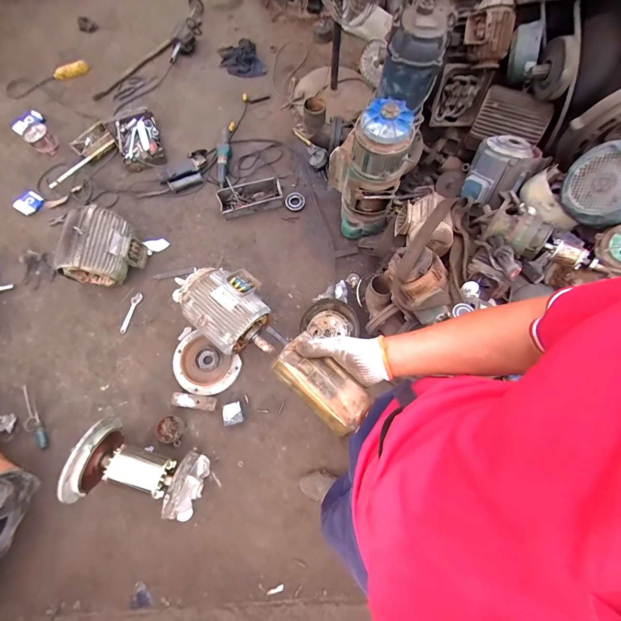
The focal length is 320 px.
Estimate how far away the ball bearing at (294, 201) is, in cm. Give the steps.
Edges: (284, 202), (305, 202)
Actual size ≈ 10.8 cm
Size in the image = 305 - 284 = 21 px
Distance = focal length · actual size / size in the image = 320 · 10.8 / 21 = 164.6 cm
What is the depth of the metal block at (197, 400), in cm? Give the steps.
Edges: (171, 398), (216, 405)
Actual size ≈ 18.9 cm
Size in the image = √((216 - 171)² + (405 - 398)²) = 46 px
Distance = focal length · actual size / size in the image = 320 · 18.9 / 46 = 131.5 cm
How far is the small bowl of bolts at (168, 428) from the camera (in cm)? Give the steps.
Edges: (155, 430), (185, 430)
Actual size ≈ 12.6 cm
Size in the image = 185 - 155 = 30 px
Distance = focal length · actual size / size in the image = 320 · 12.6 / 30 = 134.4 cm
